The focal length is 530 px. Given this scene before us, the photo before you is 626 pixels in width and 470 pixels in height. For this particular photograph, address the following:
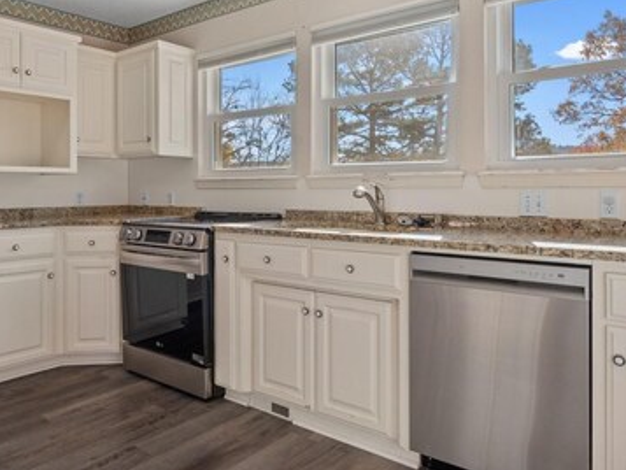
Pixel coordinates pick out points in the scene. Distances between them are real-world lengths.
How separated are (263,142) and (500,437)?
90.8 inches

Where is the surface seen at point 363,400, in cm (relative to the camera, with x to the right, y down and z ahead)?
(21, 70, 231)

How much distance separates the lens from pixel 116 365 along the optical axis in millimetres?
3407

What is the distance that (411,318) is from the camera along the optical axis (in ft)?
6.99

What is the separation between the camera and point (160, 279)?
303cm

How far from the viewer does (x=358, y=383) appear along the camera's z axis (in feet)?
7.63

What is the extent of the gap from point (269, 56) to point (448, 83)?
125 centimetres

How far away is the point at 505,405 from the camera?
193cm

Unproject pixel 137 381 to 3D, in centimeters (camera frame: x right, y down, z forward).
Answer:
(-105, 86, 314)

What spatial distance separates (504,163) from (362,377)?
3.94 ft

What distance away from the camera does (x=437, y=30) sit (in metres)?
2.75

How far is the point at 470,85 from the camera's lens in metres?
2.58

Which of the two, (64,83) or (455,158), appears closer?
(455,158)

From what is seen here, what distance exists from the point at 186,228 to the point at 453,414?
1633mm

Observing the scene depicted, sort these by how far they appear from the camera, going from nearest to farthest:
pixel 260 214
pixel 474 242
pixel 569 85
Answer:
1. pixel 474 242
2. pixel 569 85
3. pixel 260 214

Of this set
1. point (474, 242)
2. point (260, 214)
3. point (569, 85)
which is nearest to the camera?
point (474, 242)

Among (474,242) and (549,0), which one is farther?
(549,0)

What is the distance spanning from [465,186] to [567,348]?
1016 millimetres

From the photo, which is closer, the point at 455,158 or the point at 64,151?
the point at 455,158

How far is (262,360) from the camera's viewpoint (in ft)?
8.76

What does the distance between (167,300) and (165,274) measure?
0.15 metres

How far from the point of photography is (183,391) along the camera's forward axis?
2.96 metres

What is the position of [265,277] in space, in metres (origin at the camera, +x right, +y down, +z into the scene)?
(-0.24, 0.21, 2.61)
